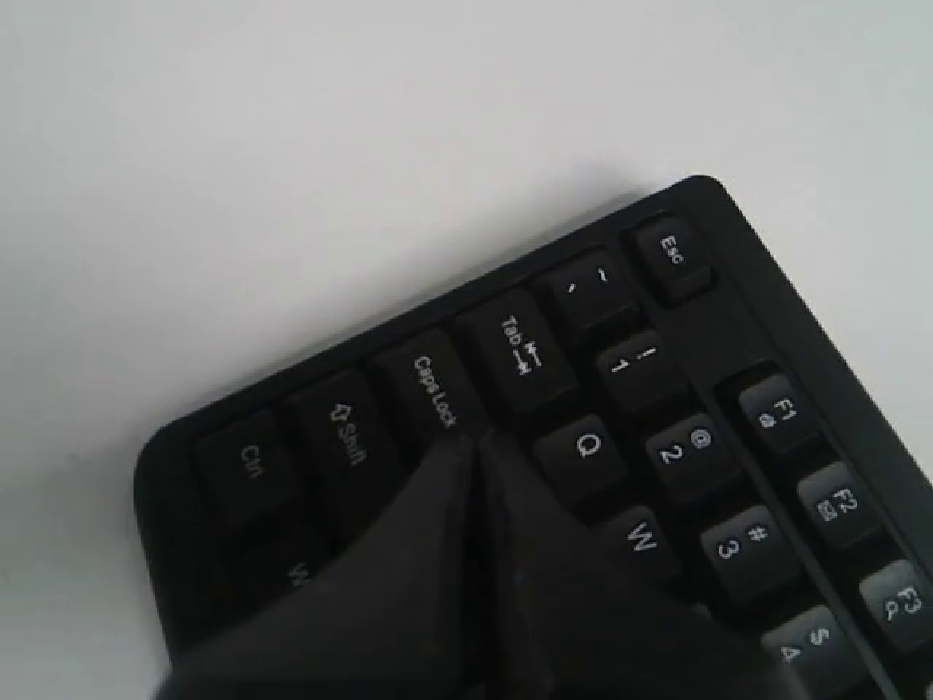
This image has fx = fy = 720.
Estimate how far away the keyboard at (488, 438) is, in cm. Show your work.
Physical span ~ 14.4 cm
Edges: (153, 438), (895, 438)
Span in the image = 895 - 153 = 742 px
Depth = focal length * physical span / span in the image = 720 * 14.4 / 742 = 14.0 cm
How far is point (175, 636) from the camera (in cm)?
13.4
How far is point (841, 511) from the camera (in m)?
0.132
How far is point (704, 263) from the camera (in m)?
0.149
